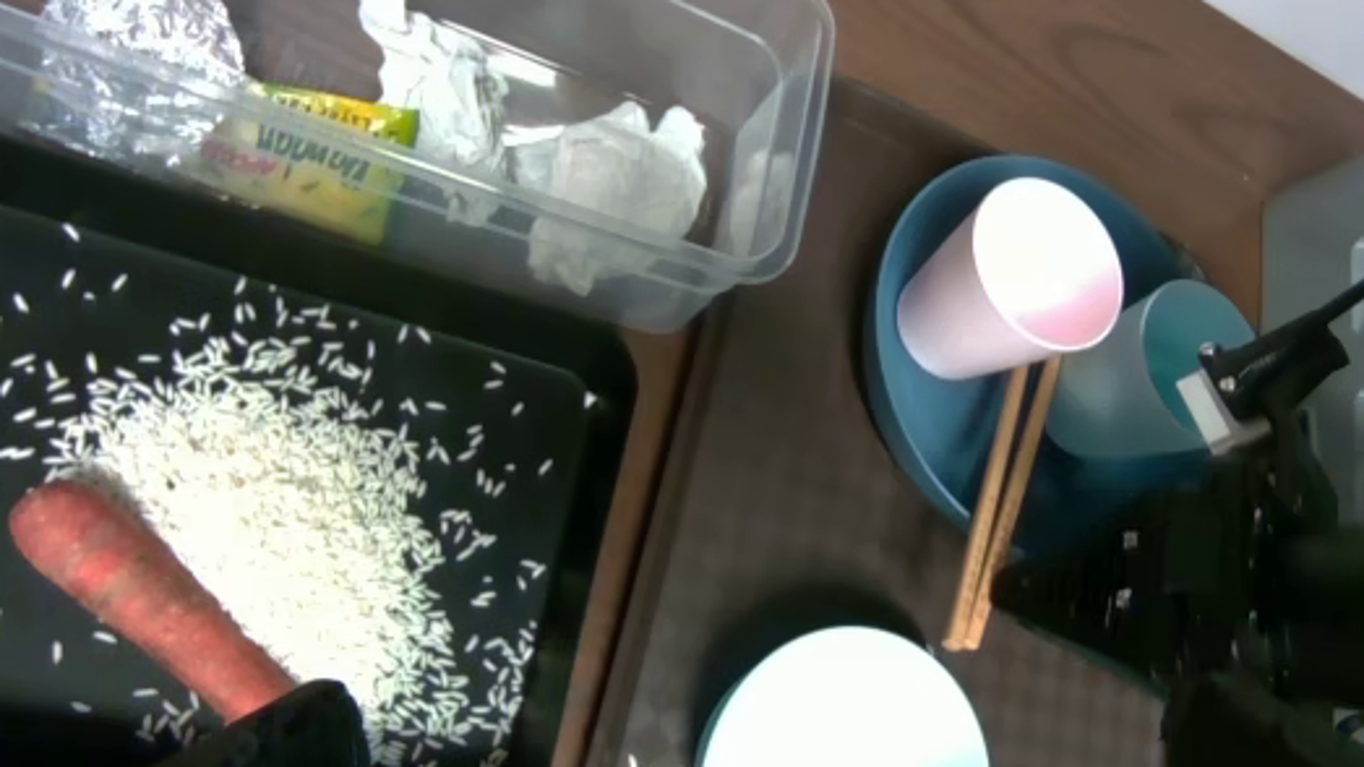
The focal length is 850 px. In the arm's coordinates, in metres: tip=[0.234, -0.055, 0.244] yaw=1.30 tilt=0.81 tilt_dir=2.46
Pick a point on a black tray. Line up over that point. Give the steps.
Black tray: pixel (9, 189)
Going straight down, the gripper lands at: (494, 669)
Gap right in the image ≈ -0.179 m
Gap up in the image ≈ 0.160 m
Image right, in the arm's axes = (cos(yaw), sin(yaw)) = (cos(1.30), sin(1.30)) = (0.267, 0.964)
Image up, in the arm's axes = (-sin(yaw), cos(yaw)) = (-0.964, 0.267)
Move = gap right × image right + gap up × image up = -0.179 × (0.267, 0.964) + 0.160 × (-0.964, 0.267) = (-0.202, -0.130) m
Target = tip + move = (0.234, -0.055) + (-0.202, -0.130) = (0.032, -0.185) m
Length of the move = √((-0.202)² + (-0.130)²) = 0.240 m
Already lined up (within 0.02 m)? 0.240 ≥ 0.02, so no
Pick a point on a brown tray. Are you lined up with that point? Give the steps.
Brown tray: pixel (801, 541)
Going straight down, the gripper lands at: (494, 669)
Gap right in the image ≈ 0.127 m
Gap up in the image ≈ 0.056 m
Image right, in the arm's axes = (cos(yaw), sin(yaw)) = (cos(1.30), sin(1.30)) = (0.267, 0.964)
Image up, in the arm's axes = (-sin(yaw), cos(yaw)) = (-0.964, 0.267)
Move = gap right × image right + gap up × image up = 0.127 × (0.267, 0.964) + 0.056 × (-0.964, 0.267) = (-0.020, 0.137) m
Target = tip + move = (0.234, -0.055) + (-0.020, 0.137) = (0.214, 0.082) m
Length of the move = √((-0.020)² + 0.137²) = 0.138 m
Lined up (within 0.02 m)? 0.138 ≥ 0.02, so no
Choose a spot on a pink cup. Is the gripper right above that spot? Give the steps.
Pink cup: pixel (1010, 298)
Going straight down, the gripper lands at: (494, 669)
Gap right in the image ≈ 0.184 m
Gap up in the image ≈ 0.152 m
Image right, in the arm's axes = (cos(yaw), sin(yaw)) = (cos(1.30), sin(1.30)) = (0.267, 0.964)
Image up, in the arm's axes = (-sin(yaw), cos(yaw)) = (-0.964, 0.267)
Move = gap right × image right + gap up × image up = 0.184 × (0.267, 0.964) + 0.152 × (-0.964, 0.267) = (-0.097, 0.218) m
Target = tip + move = (0.234, -0.055) + (-0.097, 0.218) = (0.137, 0.163) m
Length of the move = √((-0.097)² + 0.218²) = 0.239 m
Lined up (within 0.02 m)? 0.239 ≥ 0.02, so no
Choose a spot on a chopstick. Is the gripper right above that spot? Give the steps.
Chopstick: pixel (1010, 460)
Going straight down, the gripper lands at: (494, 669)
Gap right in the image ≈ 0.220 m
Gap up in the image ≈ 0.095 m
Image right, in the arm's axes = (cos(yaw), sin(yaw)) = (cos(1.30), sin(1.30)) = (0.267, 0.964)
Image up, in the arm's axes = (-sin(yaw), cos(yaw)) = (-0.964, 0.267)
Move = gap right × image right + gap up × image up = 0.220 × (0.267, 0.964) + 0.095 × (-0.964, 0.267) = (-0.033, 0.237) m
Target = tip + move = (0.234, -0.055) + (-0.033, 0.237) = (0.201, 0.182) m
Length of the move = √((-0.033)² + 0.237²) = 0.239 m
Lined up (within 0.02 m)? 0.239 ≥ 0.02, so no
